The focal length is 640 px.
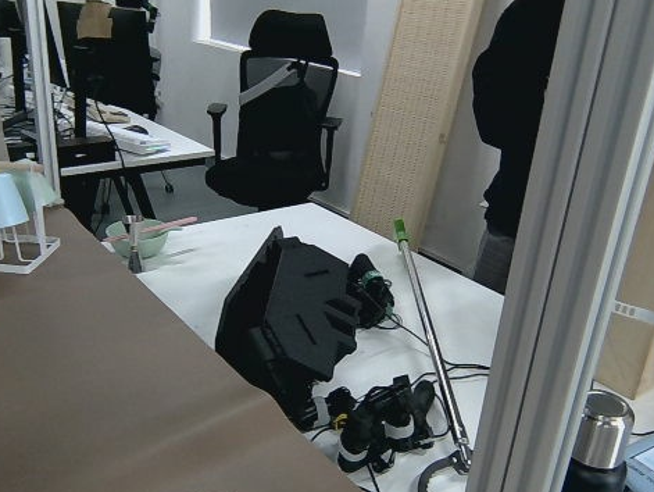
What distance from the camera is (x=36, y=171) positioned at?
1.128m

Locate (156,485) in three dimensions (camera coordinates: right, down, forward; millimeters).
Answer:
(-178, 250, 664)

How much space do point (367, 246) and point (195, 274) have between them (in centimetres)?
43.0

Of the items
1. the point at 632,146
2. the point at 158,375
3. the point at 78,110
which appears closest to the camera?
the point at 632,146

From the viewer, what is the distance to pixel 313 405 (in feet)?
3.004

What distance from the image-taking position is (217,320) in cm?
118.8

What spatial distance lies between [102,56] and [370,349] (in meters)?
1.525

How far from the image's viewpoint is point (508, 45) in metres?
1.365

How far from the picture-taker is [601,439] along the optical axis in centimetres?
60.4

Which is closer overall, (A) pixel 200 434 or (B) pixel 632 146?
(B) pixel 632 146

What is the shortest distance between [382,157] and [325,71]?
647 millimetres

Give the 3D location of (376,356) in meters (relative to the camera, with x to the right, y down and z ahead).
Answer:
(0.086, 0.191, 1.109)

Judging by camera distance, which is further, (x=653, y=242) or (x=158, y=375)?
(x=653, y=242)

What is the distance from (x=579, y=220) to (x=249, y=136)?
3.056 metres

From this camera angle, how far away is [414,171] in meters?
2.810

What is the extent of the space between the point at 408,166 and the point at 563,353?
2.459 metres

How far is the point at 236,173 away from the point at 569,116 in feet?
9.073

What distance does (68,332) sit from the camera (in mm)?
926

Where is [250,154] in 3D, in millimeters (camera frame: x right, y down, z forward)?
(-402, -478, 3375)

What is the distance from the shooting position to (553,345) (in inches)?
16.64

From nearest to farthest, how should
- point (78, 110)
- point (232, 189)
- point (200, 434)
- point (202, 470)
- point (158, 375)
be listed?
point (202, 470) → point (200, 434) → point (158, 375) → point (78, 110) → point (232, 189)

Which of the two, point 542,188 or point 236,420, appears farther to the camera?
point 236,420

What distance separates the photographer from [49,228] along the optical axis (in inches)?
50.09
